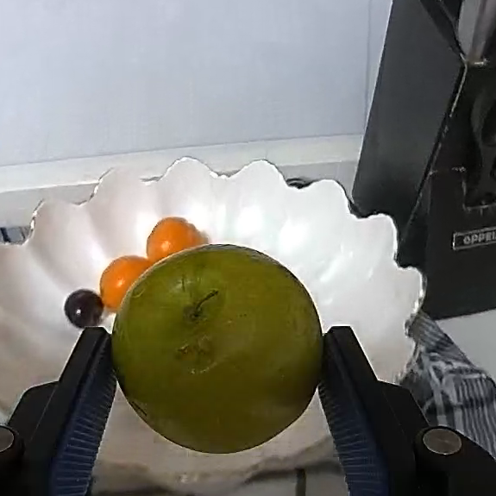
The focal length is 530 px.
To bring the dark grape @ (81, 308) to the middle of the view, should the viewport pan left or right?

Left.

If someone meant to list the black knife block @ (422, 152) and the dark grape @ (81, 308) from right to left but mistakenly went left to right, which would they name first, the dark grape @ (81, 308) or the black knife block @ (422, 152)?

The dark grape.

